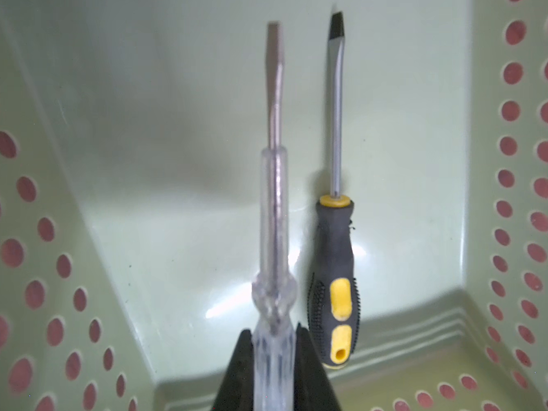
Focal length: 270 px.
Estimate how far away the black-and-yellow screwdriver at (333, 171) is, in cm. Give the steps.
Physical size: about 16.0 cm
Endpoints: (333, 14), (333, 367)
Apparent size = 367 - 14 = 353 px
Distance = focal length * physical size / apparent size = 270 * 16.0 / 353 = 12.2 cm
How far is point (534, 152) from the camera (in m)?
0.12
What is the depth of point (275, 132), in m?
0.13
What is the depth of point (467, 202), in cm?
15.8
